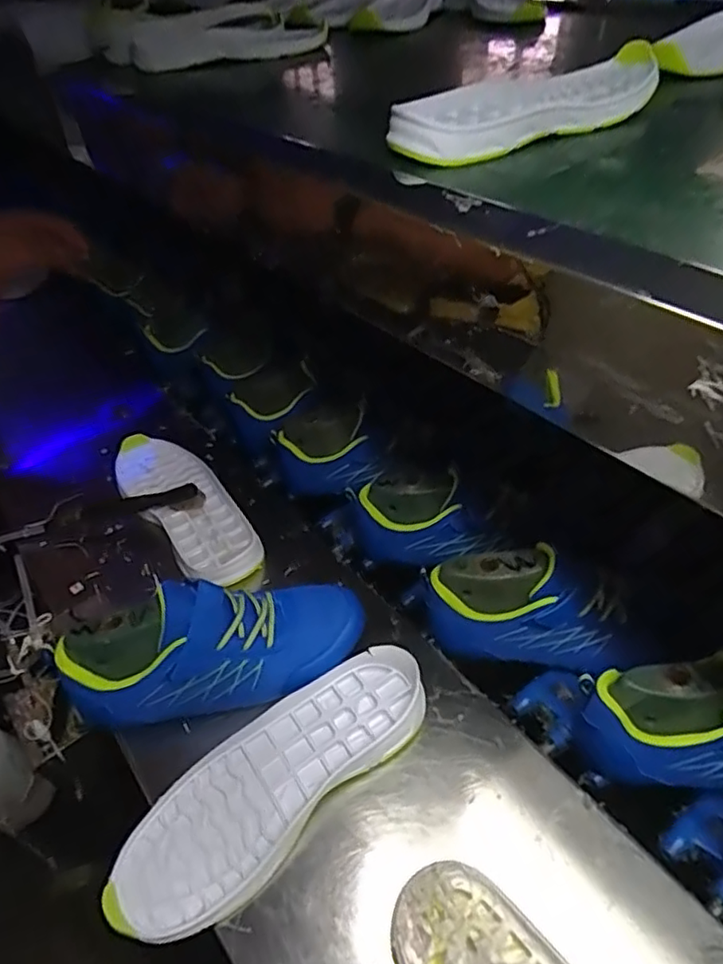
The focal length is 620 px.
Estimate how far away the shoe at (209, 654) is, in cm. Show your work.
Edge pixels: (56, 670), (365, 617)
Real size across the view ≈ 24.6 cm
Size in pixels = sqrt((365 - 56)^2 + (670 - 617)^2) = 314 px
Depth = focal length * real size / size in pixels = 620 * 24.6 / 314 = 48.6 cm
